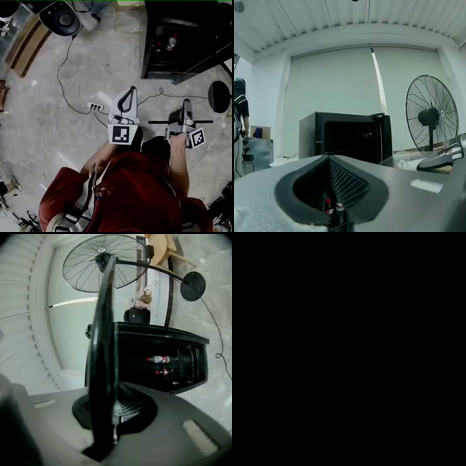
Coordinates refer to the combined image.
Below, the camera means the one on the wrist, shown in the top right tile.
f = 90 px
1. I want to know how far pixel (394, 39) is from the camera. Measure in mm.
around 1617mm
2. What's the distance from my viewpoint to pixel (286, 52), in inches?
around 57.6in
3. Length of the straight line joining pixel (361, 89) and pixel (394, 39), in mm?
around 1373mm
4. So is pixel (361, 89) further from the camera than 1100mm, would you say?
yes
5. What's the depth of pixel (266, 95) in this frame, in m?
around 1.285m
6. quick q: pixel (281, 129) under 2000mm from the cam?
yes
